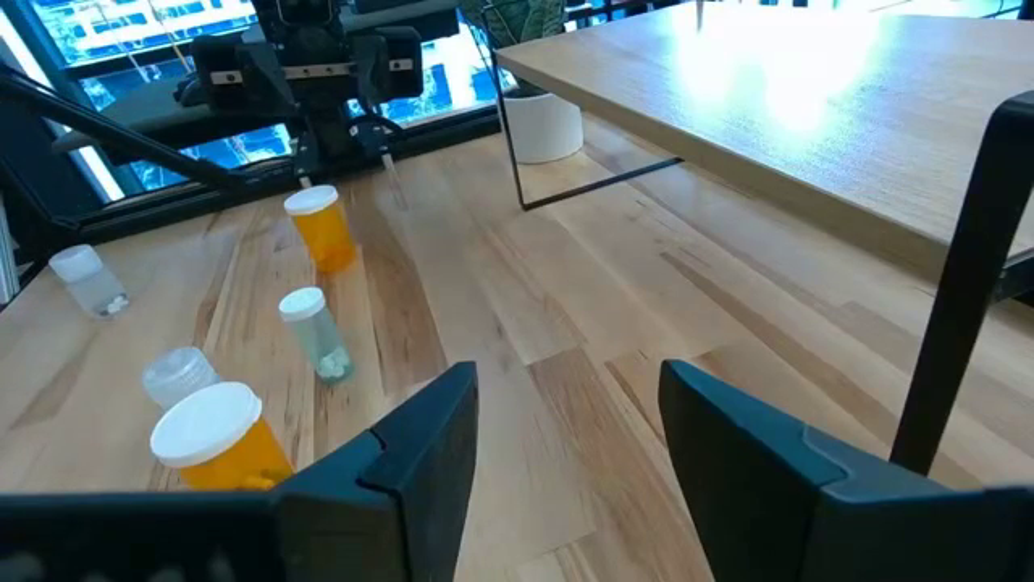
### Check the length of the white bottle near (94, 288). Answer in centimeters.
6.7 cm

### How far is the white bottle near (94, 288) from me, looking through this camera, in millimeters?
464 mm

